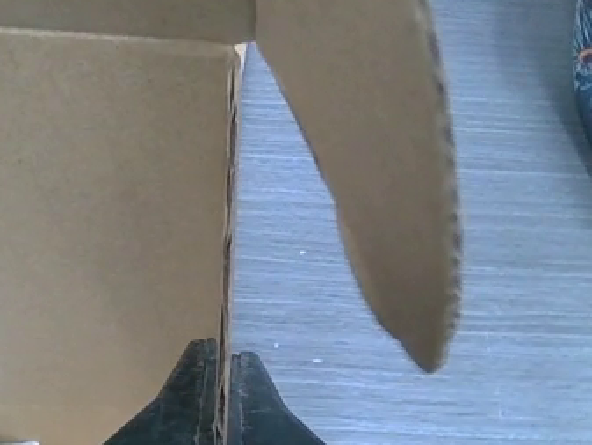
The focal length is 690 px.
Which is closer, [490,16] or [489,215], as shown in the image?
[489,215]

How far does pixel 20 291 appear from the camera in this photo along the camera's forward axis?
0.575ft

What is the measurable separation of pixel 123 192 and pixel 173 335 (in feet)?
0.203

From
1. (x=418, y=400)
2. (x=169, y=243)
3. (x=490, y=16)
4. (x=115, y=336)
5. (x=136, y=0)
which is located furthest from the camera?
(x=490, y=16)

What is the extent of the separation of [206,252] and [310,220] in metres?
0.228

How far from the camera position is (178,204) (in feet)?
0.486

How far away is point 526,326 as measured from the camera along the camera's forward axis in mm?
364

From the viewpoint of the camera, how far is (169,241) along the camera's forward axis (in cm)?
15.8

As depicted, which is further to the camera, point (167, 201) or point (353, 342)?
point (353, 342)

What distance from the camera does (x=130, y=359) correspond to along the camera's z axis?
20.8cm

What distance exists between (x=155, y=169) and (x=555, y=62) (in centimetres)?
41.0

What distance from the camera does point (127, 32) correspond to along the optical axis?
11.4 cm

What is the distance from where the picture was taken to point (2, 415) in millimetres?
250

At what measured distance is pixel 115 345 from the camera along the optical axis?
200 millimetres

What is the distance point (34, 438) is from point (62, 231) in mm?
155

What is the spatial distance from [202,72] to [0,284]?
9.0 cm

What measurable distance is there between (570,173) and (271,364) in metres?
0.221

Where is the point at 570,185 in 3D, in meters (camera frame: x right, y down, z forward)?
(0.160, -0.021, 0.422)

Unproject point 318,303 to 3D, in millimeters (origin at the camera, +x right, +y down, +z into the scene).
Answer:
(11, 42, 357)

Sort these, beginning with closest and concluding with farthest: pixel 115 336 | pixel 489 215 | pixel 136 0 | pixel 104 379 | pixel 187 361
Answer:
pixel 136 0
pixel 187 361
pixel 115 336
pixel 104 379
pixel 489 215

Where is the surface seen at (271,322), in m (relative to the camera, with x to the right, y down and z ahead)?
(-0.013, 0.051, 0.348)

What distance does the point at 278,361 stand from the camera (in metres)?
0.336
